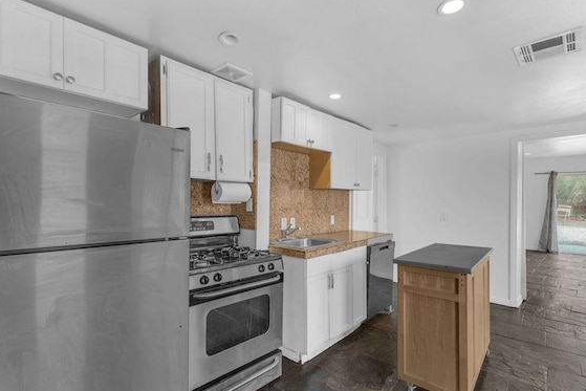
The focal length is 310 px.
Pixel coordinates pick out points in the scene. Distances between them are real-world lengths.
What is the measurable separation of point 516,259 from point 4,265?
496 cm

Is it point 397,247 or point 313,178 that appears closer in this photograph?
point 313,178

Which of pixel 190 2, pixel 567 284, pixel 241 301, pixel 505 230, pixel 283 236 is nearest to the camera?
pixel 190 2

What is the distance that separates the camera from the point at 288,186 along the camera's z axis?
340 cm

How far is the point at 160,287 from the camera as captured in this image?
5.24ft

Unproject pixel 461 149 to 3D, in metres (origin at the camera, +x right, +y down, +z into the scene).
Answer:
(2.46, -0.67, 4.54)

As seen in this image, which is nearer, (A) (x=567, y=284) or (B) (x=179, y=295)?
(B) (x=179, y=295)

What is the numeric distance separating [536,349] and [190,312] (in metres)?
3.08

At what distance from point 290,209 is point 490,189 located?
2.88 meters

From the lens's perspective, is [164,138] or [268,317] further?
[268,317]

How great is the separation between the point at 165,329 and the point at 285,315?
4.22 ft

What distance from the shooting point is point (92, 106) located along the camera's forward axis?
1.90 m

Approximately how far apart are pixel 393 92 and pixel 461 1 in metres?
1.29

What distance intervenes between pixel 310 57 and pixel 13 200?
1.83 m

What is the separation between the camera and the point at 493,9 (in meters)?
1.62

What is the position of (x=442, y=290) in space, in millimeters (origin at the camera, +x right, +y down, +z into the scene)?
(978, 623, 2009)

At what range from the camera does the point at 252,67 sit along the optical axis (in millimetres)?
2334

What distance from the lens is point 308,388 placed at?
2231mm

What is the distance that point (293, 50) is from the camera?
2.09m

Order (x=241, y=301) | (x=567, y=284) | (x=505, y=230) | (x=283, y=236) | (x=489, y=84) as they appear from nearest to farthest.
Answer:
(x=241, y=301) < (x=489, y=84) < (x=283, y=236) < (x=505, y=230) < (x=567, y=284)

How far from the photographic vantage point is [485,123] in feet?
12.5

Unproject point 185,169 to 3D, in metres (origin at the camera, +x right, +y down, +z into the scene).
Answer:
(-0.59, -0.14, 1.71)

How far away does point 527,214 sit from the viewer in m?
7.99
